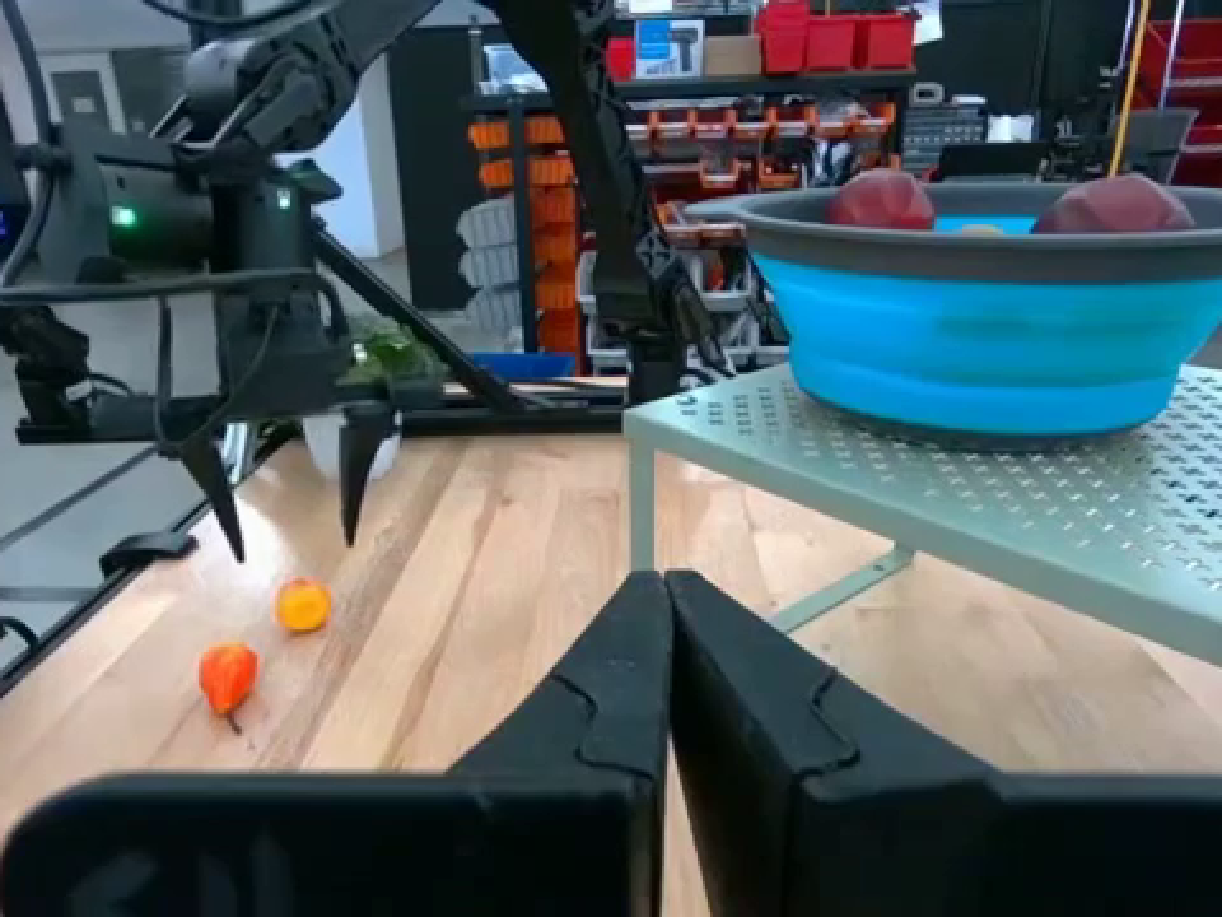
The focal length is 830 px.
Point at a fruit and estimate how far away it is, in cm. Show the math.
Location: (227, 673)
Edges: (227, 643), (227, 717)
Size in the image = 717 - 643 = 74 px
True size ≈ 3.7 cm
Distance from the camera = focal length · true size / size in the image = 830 · 3.7 / 74 = 41.5 cm
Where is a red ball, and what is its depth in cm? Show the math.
Location: (884, 202)
Edges: (836, 196), (931, 201)
Size in the image = √((931 - 836)² + (201 - 196)²) = 95 px
True size ≈ 4.1 cm
Distance from the camera = focal length · true size / size in the image = 830 · 4.1 / 95 = 35.8 cm
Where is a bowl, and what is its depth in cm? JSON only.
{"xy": [1009, 334], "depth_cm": 25.7}
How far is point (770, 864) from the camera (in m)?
0.06
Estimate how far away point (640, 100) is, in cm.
227.5
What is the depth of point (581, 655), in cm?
7.8
